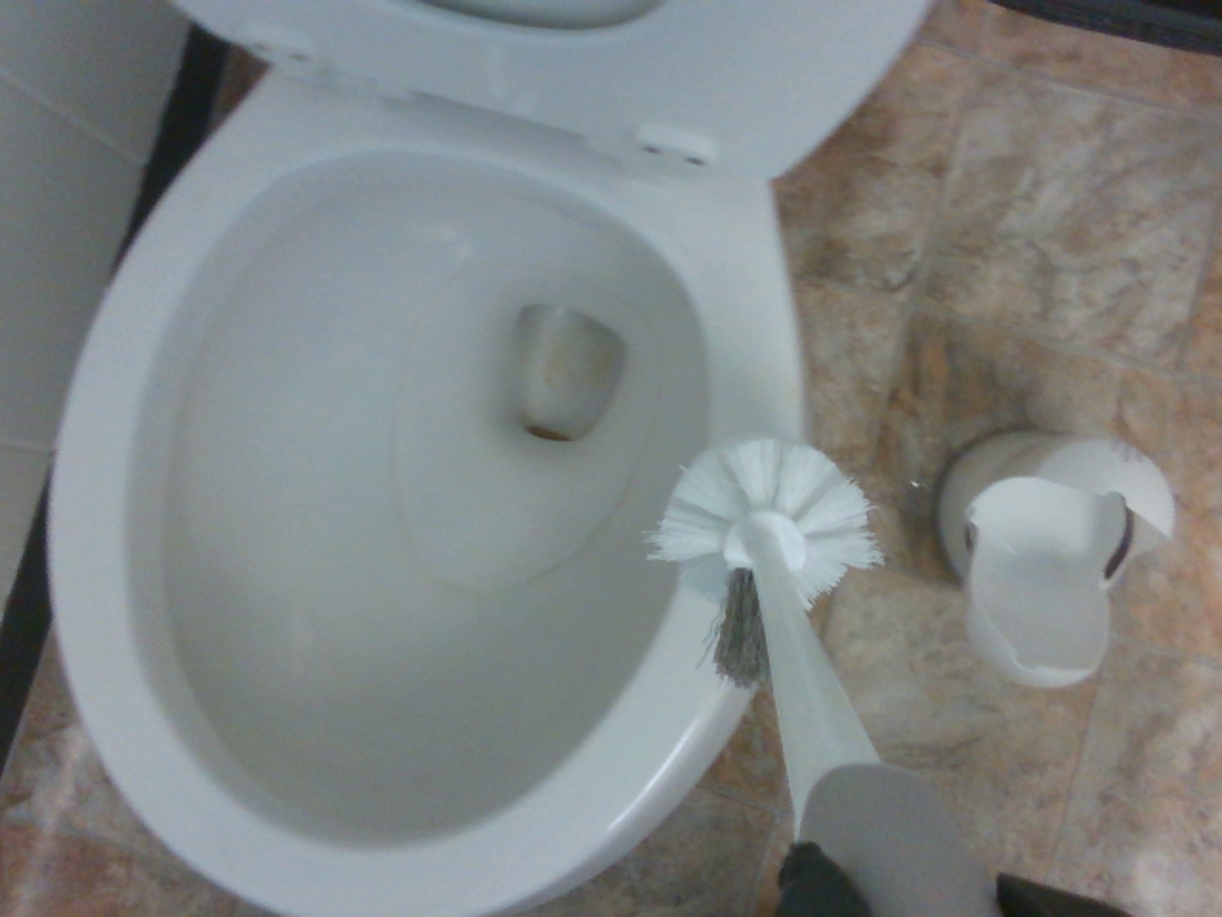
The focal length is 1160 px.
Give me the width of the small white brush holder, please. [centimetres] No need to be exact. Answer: 13
